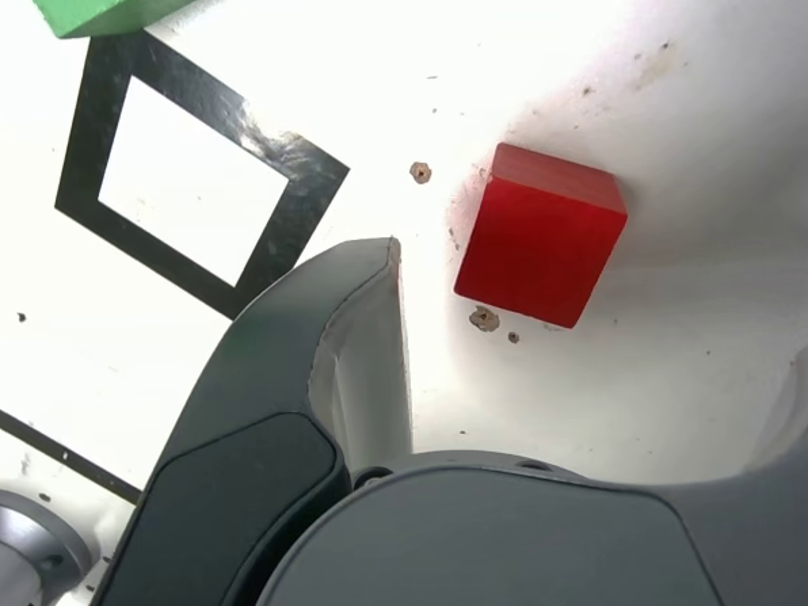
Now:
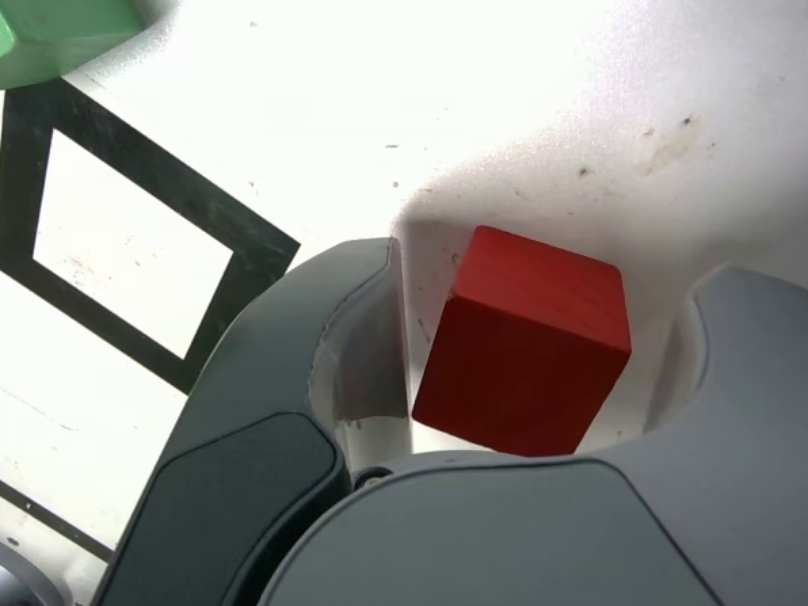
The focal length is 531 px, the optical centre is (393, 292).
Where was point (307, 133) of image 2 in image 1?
[360, 69]
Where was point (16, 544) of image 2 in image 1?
[48, 499]
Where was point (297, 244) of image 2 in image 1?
[347, 169]
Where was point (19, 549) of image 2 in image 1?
[50, 505]
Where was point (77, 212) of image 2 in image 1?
[146, 152]
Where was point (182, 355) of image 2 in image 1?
[233, 283]
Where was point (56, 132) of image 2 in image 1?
[133, 78]
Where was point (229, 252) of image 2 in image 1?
[285, 180]
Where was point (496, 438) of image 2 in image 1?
[527, 300]
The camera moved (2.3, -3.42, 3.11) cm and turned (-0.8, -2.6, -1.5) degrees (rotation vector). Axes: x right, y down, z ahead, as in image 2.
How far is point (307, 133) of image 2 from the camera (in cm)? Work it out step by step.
Match in image 1: (360, 69)
Lens distortion: small
Without the rotation = (360, 69) rotated by (0.8, 2.6, 1.5) degrees = (390, 60)
Parallax in x = 390 - 307 = 83 px
Pixels from centre = 390 - 393 = -3 px
Depth = (focal length · move right - pixels from centre · move ahead) / parallax = (531 · 2.3 - (-3) · 3.11) / 83 = (1221.3 - (-9.33)) / 83 = 1230.63 / 83 = 14.8 cm
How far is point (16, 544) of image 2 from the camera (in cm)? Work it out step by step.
Match in image 1: (48, 499)
Lens distortion: small
Without the rotation = (48, 499) rotated by (0.8, 2.6, 1.5) degrees = (78, 476)
Parallax in y = 476 - 544 = -68 px
Pixels from centre = 476 - 292 = 184 px
Depth = (focal length · move down - pixels from centre · move ahead) / parallax = (531 · (-3.42) - 184 · 3.11) / (-68) = (-1816.02 - 572.24) / (-68) = -2388.26 / (-68) = 35.1 cm
